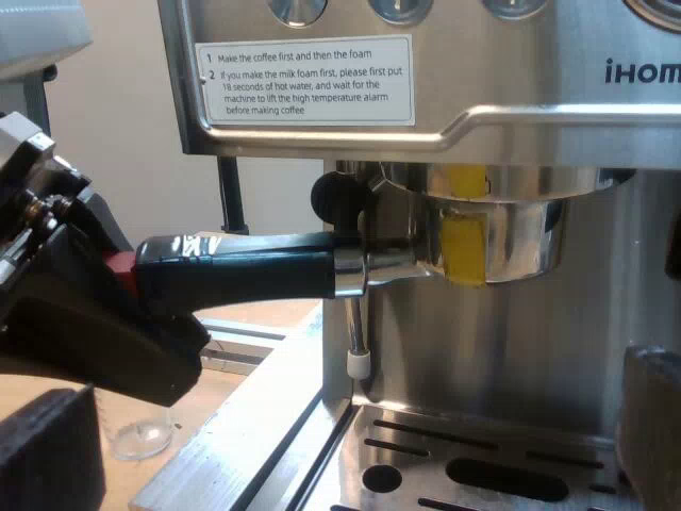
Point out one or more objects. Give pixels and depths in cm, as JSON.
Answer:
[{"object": "metal holder", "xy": [500, 240], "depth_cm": 23.1}]

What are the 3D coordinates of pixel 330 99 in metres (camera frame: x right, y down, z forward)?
(-0.006, -0.052, 0.201)

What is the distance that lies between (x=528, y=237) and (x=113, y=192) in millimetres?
1269

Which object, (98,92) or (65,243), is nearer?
(65,243)

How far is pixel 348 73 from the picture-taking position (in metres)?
0.196

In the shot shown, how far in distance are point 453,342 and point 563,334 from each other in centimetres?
5.5

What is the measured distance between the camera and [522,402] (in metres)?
0.342

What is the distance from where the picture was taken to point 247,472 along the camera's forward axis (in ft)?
1.086

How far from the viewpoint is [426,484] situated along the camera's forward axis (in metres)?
0.307

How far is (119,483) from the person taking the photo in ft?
1.339

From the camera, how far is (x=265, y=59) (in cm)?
20.3

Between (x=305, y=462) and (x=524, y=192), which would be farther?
(x=305, y=462)

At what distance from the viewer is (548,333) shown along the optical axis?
0.323 meters

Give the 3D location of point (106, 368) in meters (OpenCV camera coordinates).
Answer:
(-0.088, 0.037, 0.238)

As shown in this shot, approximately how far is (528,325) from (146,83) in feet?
3.597

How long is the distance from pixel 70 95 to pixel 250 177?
40.9 cm

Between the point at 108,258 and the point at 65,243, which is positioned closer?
the point at 65,243

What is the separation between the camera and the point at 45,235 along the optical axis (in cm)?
22.3
